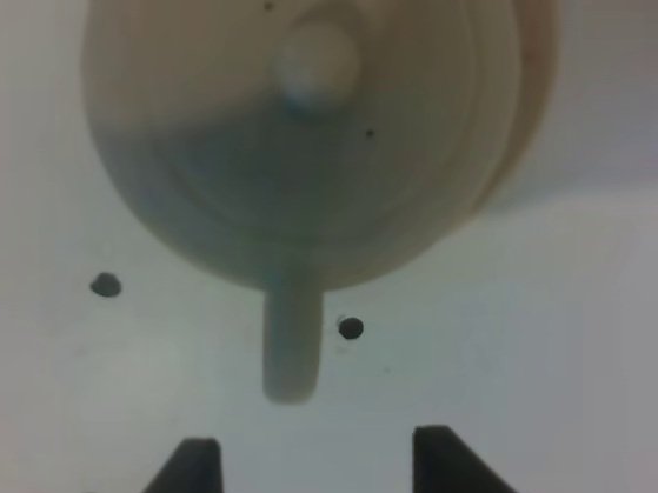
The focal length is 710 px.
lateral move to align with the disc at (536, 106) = right by 67 mm
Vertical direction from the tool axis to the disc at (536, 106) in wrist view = up
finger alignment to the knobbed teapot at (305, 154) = right by 6 mm; up by 32 mm
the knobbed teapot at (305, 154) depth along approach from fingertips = 91 mm
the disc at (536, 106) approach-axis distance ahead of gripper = 94 mm
